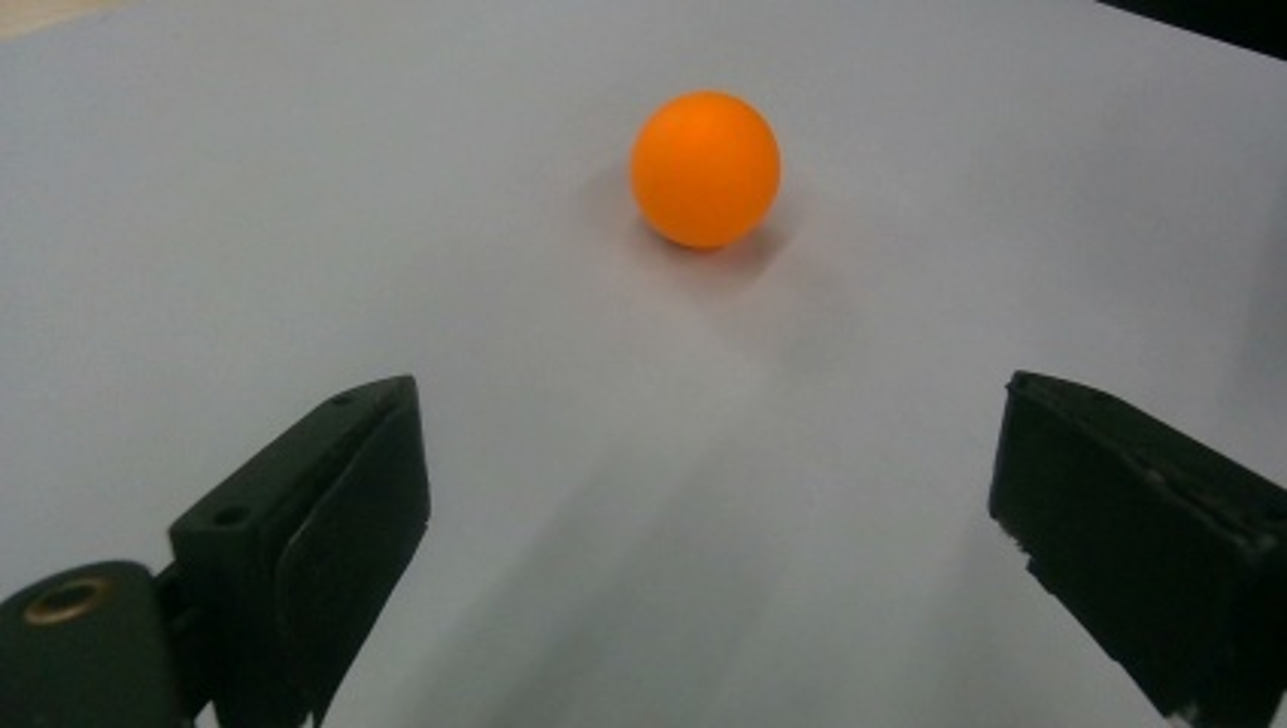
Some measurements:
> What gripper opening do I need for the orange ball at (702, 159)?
3.7 cm.
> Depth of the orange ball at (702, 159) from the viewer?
15.9 cm.
